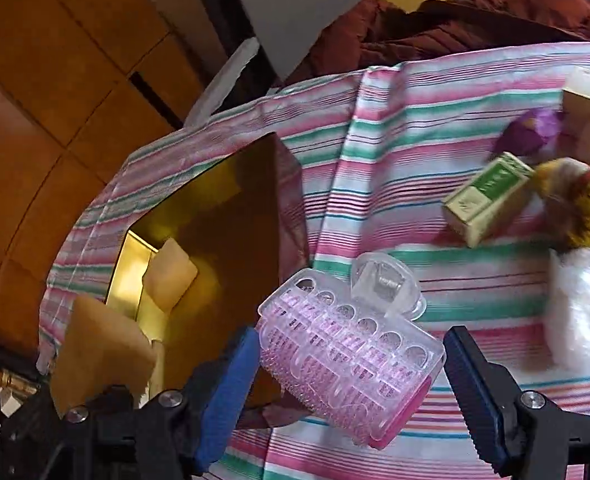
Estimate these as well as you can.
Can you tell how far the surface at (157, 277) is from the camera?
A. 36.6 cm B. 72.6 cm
A.
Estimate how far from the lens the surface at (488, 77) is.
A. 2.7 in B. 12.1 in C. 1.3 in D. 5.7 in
B.
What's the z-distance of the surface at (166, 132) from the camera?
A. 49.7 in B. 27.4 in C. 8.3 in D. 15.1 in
A.
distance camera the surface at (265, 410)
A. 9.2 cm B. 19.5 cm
B.
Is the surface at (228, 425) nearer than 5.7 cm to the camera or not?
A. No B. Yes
A.
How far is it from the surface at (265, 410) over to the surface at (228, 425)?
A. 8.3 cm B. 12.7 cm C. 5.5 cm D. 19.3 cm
B.
